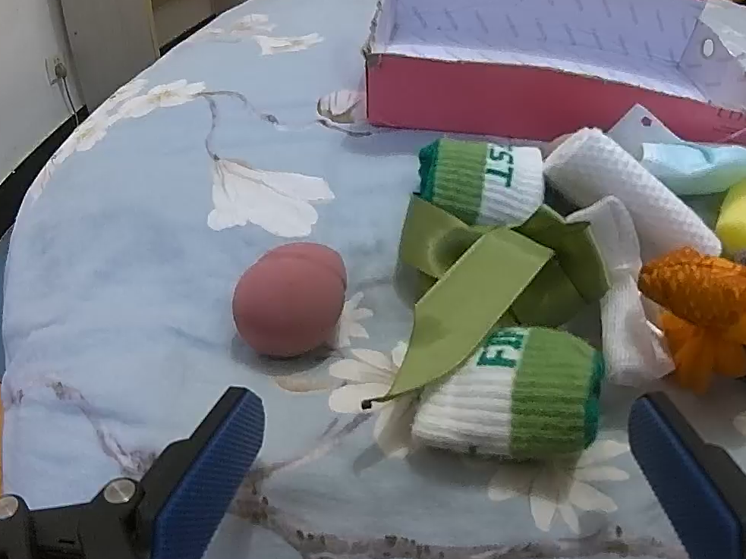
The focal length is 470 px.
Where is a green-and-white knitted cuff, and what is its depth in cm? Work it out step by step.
Position in the image: (476, 180)
Edges: (419, 176), (543, 189)
Size in the image = sqrt((543 - 419)^2 + (189 - 176)^2) = 125 px
Real size ≈ 5.3 cm
Distance from the camera = focal length * real size / size in the image = 470 * 5.3 / 125 = 19.9 cm
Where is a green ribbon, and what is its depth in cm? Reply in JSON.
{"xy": [539, 269], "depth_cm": 15.7}
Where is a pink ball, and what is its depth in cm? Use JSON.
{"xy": [287, 307], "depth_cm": 15.1}
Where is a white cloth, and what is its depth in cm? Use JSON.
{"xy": [637, 359], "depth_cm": 14.3}
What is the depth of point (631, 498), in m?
0.125
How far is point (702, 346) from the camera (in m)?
0.152
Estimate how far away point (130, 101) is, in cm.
27.2
